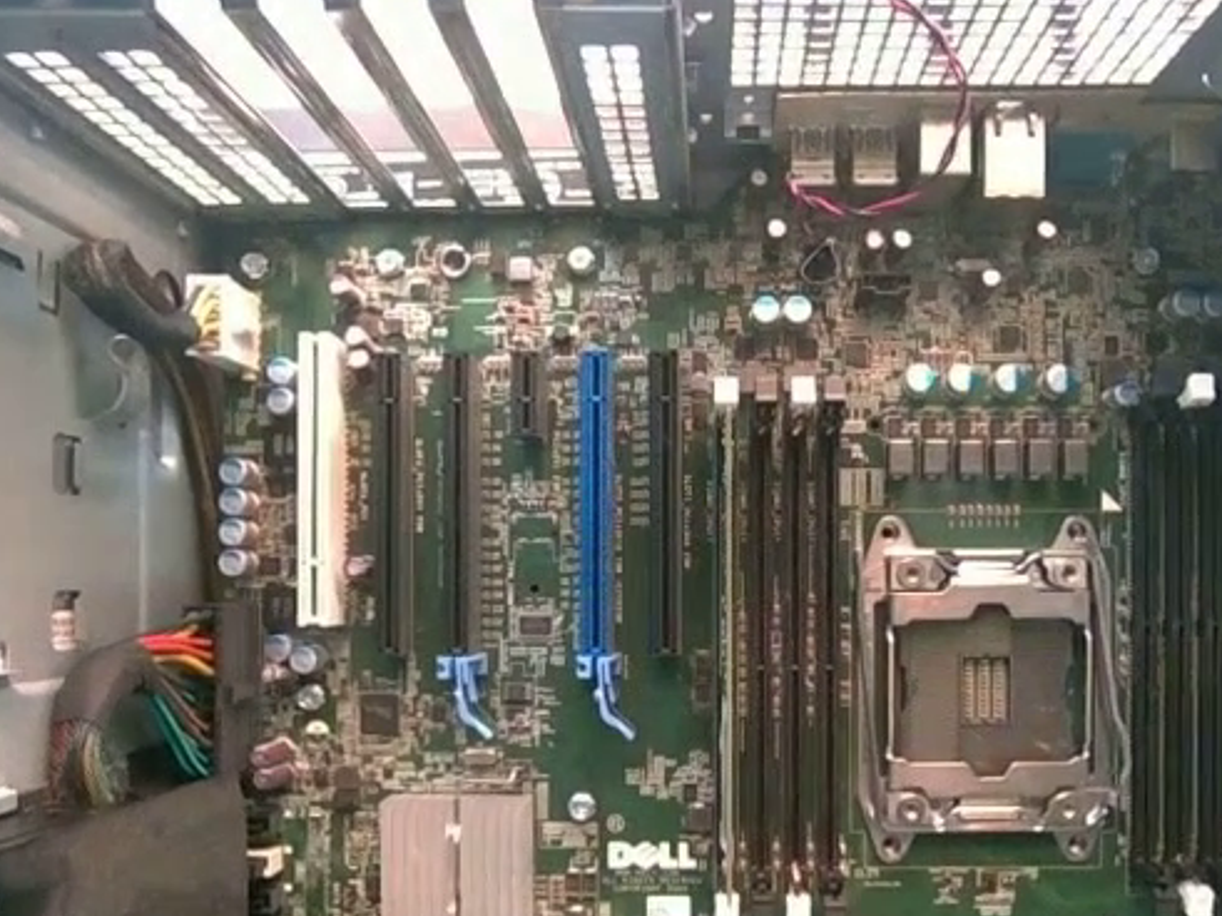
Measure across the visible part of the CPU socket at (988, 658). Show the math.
Real span ≈ 8.4 cm
Edge pixels: (988, 551), (988, 832)
Span in the image = 832 - 551 = 281 px
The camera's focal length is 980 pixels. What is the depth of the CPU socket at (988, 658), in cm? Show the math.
Depth = focal length × real span / span in the image = 980 × 8.4 / 281 = 29.3 cm
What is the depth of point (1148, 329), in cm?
29.6
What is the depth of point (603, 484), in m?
0.291
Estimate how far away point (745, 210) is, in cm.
29.8
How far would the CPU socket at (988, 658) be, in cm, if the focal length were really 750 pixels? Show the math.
Depth = focal length × real span / span in the image = 750 × 8.4 / 281 = 22.4 cm
